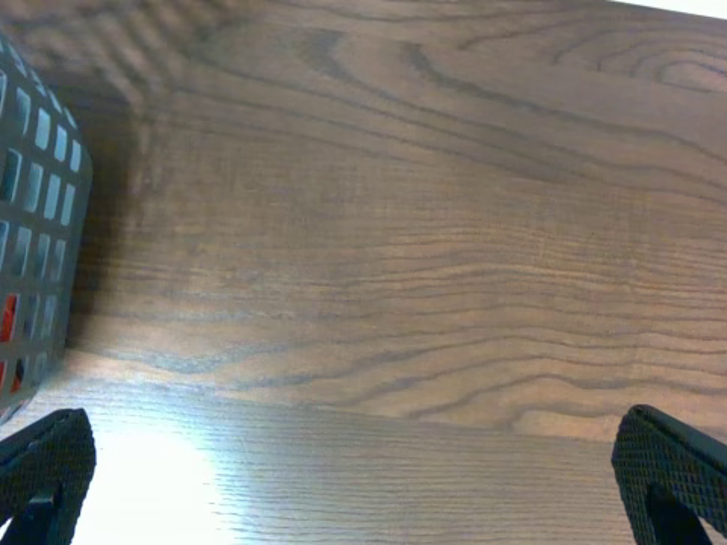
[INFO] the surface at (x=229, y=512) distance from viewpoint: 34.7 cm
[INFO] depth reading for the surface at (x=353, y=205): 37.3 cm
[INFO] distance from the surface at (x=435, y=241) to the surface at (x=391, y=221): 3.7 cm
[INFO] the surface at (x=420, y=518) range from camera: 35.5 cm
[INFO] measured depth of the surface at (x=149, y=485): 34.4 cm
